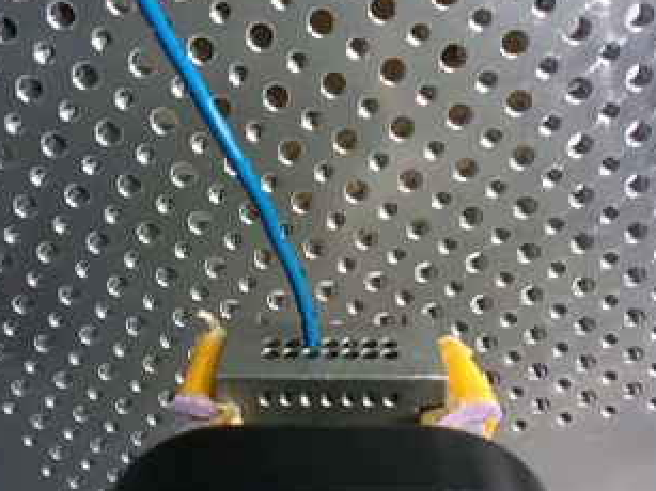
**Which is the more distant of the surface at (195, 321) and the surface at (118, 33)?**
The surface at (195, 321), it's more distant.

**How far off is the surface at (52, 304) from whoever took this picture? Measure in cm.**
About 25.9 cm.

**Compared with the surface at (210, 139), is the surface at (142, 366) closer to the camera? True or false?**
False

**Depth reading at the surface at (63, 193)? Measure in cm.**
Maybe 23.6 cm.

